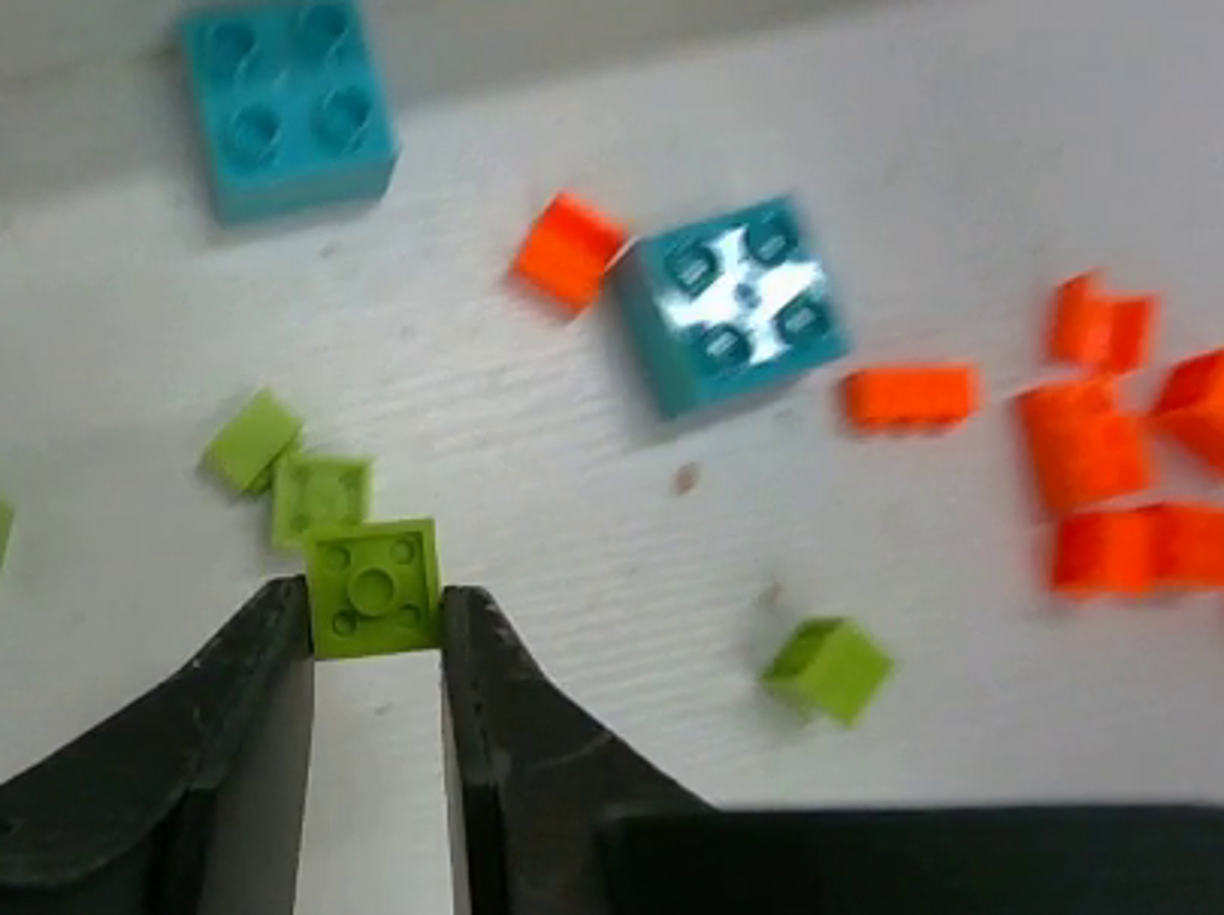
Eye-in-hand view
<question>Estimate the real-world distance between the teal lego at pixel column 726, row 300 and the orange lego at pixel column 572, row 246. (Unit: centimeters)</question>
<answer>3.1 cm</answer>
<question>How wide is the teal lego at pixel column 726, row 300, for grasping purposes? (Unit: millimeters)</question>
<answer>36 mm</answer>
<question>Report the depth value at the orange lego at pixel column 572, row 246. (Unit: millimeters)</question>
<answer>220 mm</answer>
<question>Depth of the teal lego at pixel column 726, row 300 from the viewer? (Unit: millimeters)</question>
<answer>209 mm</answer>
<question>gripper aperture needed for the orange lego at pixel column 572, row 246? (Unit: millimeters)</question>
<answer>16 mm</answer>
